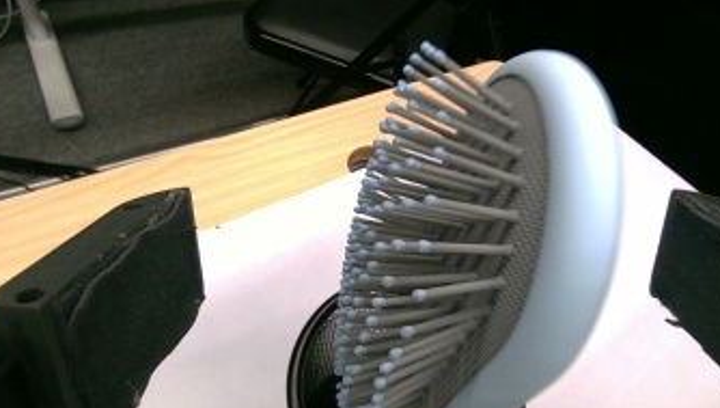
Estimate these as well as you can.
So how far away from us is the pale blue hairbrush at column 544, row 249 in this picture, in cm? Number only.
6.8
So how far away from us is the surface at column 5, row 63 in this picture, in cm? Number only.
134.7
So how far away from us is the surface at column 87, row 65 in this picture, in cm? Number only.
139.6
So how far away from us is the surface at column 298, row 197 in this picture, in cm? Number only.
35.1
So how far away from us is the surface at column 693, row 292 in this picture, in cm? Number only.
7.8
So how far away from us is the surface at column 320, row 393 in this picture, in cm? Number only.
17.7
